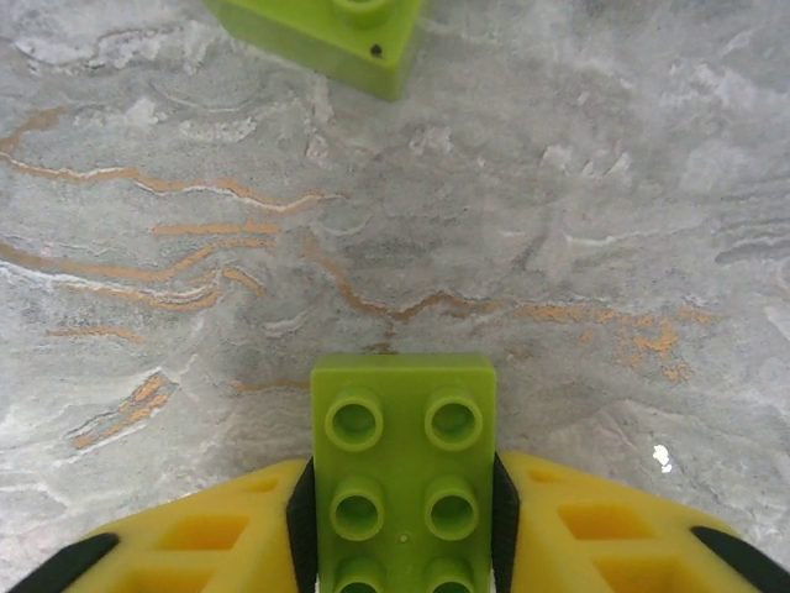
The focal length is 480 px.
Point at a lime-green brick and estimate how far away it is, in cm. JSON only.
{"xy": [404, 429], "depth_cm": 8.2}
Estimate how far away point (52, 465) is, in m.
0.094
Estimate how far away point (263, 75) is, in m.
0.083
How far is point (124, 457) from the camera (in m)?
0.094
